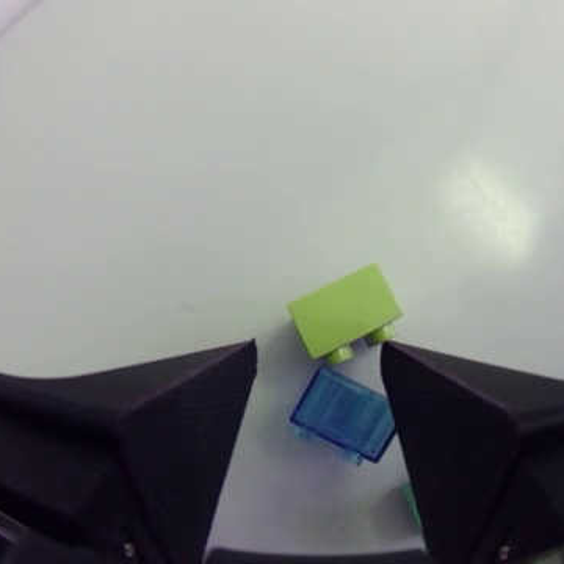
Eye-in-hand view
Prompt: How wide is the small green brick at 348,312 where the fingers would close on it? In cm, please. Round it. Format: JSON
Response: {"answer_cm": 2}

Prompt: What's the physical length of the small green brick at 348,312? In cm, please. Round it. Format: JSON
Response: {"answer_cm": 3}

